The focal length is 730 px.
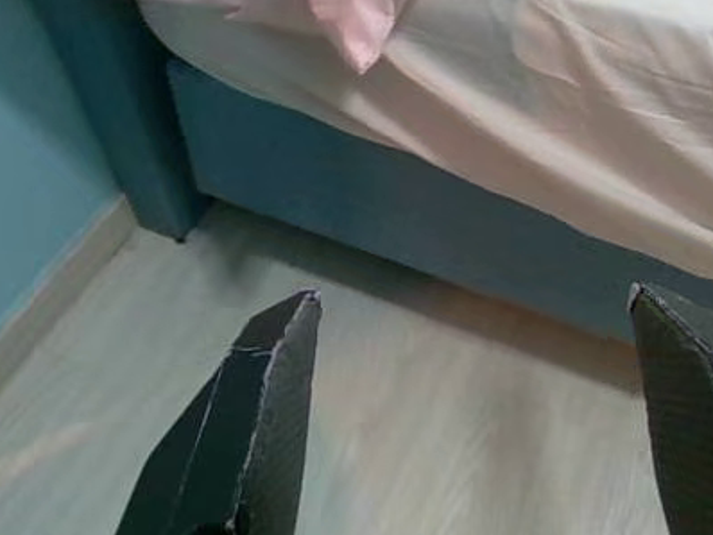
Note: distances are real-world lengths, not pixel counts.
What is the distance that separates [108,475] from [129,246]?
1.000 ft

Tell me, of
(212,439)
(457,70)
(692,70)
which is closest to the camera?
(212,439)

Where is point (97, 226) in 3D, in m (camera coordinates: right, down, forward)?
(-0.319, -0.053, 0.912)

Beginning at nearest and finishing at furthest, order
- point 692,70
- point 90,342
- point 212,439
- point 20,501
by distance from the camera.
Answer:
point 212,439 < point 692,70 < point 20,501 < point 90,342

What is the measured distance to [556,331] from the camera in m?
0.875

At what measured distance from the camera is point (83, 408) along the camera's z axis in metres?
0.845

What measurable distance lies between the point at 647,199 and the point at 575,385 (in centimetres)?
34.5

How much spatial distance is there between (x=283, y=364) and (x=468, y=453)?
2.429 ft

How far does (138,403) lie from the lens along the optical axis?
0.846 metres

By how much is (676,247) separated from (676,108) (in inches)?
4.79

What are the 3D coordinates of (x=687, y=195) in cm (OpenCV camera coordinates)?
(25.2, -5.5, 53.4)

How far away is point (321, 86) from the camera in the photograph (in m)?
0.612

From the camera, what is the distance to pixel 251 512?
7.6 cm

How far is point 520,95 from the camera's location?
54.2cm

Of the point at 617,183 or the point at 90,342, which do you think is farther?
the point at 90,342

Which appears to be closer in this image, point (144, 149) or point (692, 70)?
point (692, 70)

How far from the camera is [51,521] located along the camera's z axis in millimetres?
781

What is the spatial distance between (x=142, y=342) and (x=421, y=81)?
1.673 ft

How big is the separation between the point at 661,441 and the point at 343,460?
0.730m

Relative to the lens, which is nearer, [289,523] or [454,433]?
[289,523]

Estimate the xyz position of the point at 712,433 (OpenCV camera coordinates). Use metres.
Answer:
(0.040, 0.018, 0.080)

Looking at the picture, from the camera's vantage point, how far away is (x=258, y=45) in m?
0.601

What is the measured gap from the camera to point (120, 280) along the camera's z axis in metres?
0.940
